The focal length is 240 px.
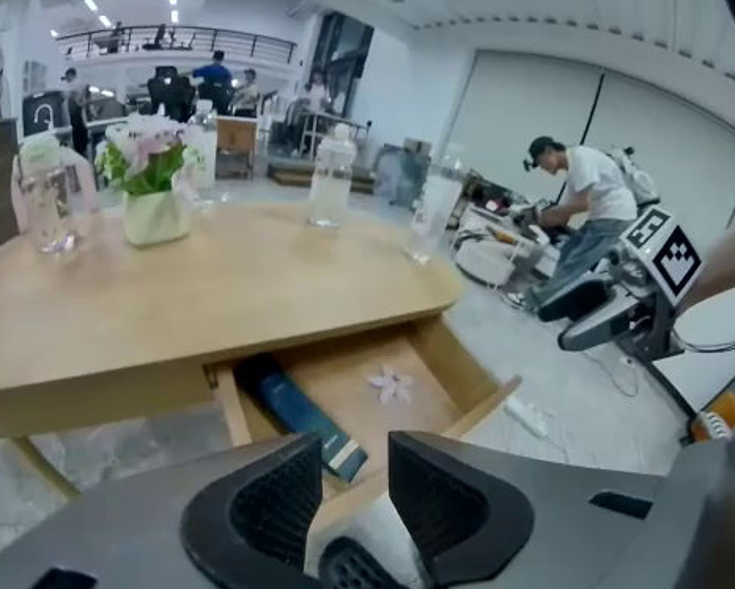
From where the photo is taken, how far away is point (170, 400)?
206 mm

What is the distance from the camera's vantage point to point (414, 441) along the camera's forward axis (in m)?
0.087

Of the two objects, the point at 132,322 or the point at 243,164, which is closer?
the point at 132,322

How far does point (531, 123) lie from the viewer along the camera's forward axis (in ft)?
7.250

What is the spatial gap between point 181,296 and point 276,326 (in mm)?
113

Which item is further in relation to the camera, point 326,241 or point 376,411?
point 326,241

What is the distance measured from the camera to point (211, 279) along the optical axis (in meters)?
0.249

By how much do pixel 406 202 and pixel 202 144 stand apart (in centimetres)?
318.0

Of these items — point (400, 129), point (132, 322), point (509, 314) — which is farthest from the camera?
point (400, 129)

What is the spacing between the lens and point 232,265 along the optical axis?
286 millimetres

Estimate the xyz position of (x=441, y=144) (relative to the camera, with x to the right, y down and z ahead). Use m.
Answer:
(1.043, -2.112, 3.037)

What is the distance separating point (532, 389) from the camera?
2.962ft

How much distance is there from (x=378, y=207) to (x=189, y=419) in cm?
281.2

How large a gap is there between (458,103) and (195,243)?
385.3 cm

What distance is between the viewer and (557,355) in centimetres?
121.4

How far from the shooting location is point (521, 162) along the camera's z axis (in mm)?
2436

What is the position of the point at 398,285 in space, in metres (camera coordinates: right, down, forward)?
(0.046, -0.013, 0.350)

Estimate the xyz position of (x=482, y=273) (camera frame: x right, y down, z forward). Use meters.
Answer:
(0.826, -0.161, 1.646)

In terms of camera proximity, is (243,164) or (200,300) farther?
(243,164)

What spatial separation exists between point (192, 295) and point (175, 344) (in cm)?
7.3

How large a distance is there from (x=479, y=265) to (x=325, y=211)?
1461 millimetres

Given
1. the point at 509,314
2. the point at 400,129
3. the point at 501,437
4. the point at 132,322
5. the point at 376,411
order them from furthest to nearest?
the point at 400,129, the point at 509,314, the point at 501,437, the point at 376,411, the point at 132,322

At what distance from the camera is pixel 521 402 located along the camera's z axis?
0.815 meters
